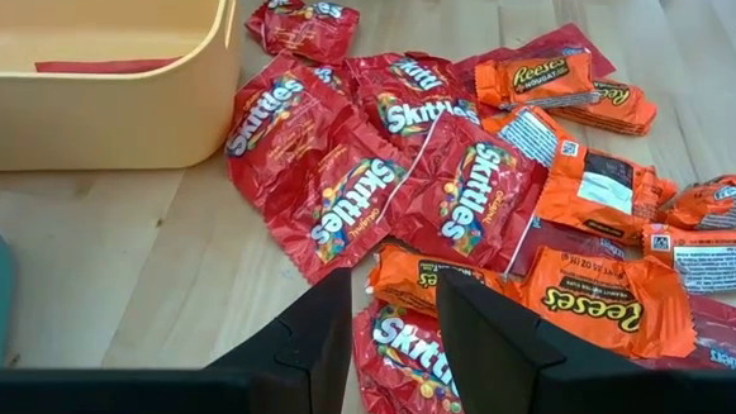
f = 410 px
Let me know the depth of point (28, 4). Roughly 10.5 inches.
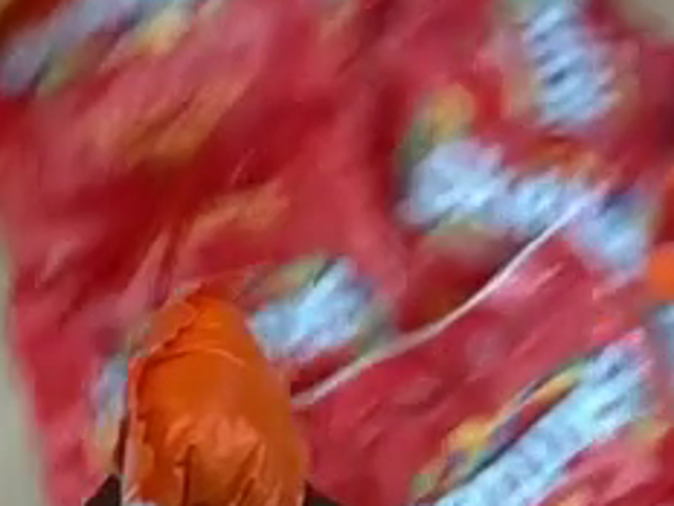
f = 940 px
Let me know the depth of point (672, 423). Roughly 8.4 inches.
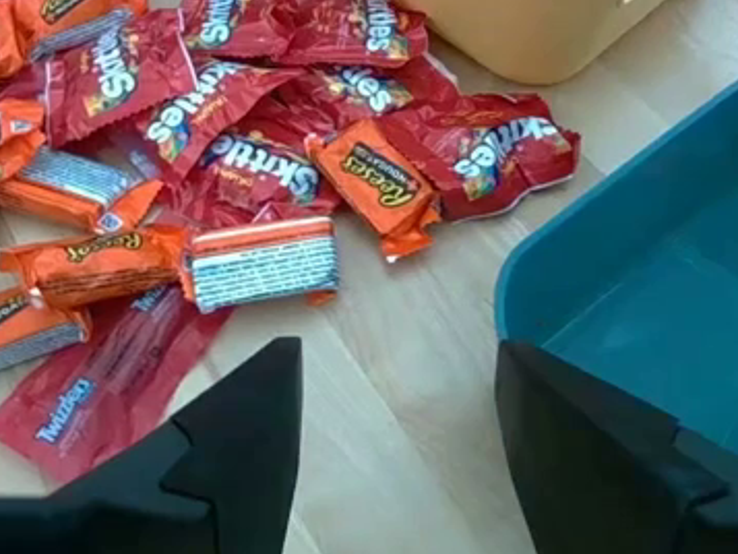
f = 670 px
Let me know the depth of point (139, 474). Roughly 2.4 inches.
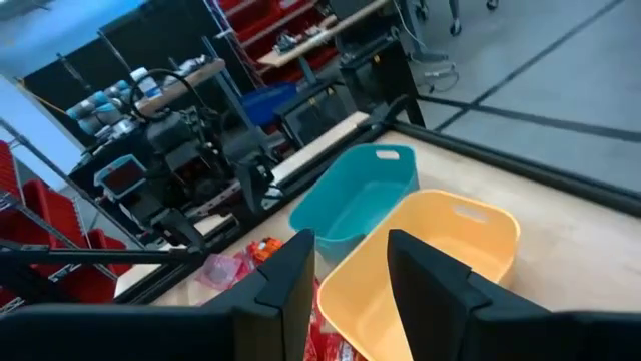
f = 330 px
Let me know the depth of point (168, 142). Roughly 18.4 inches.
